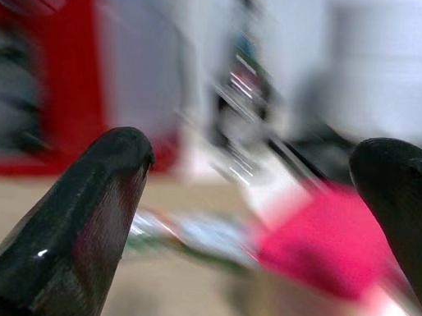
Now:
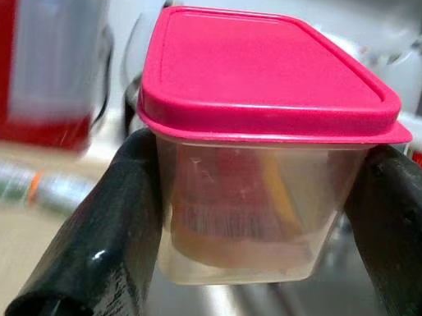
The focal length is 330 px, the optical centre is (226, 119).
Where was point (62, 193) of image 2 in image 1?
[205, 241]
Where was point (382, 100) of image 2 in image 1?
moved
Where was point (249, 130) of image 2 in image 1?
out of view
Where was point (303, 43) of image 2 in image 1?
out of view
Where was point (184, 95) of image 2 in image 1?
moved
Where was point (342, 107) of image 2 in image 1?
out of view
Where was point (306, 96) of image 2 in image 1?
out of view
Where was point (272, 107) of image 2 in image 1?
out of view
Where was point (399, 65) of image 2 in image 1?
out of view
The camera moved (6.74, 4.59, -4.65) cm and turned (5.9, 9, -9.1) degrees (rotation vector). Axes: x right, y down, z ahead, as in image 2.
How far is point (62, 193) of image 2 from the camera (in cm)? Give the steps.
In image 1: (205, 241)
Lens distortion: small
Corrected for the turn = (205, 241) rotated by (-5.9, -9, 9.1) degrees = (126, 276)
Parallax in y = 276 − 193 = 83 px
Pixels from centre = 276 − 119 = 157 px
Depth = (focal length × move down − pixels from centre × move ahead) / parallax = (330 × 4.59 − 157 × (-4.65)) / 83 = (1514.7 − (-730.05)) / 83 = 2244.75 / 83 = 27.0 cm
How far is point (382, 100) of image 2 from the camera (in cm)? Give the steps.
In image 1: it moved, so can't triangulate
Estimated depth ≈ 7.6 cm
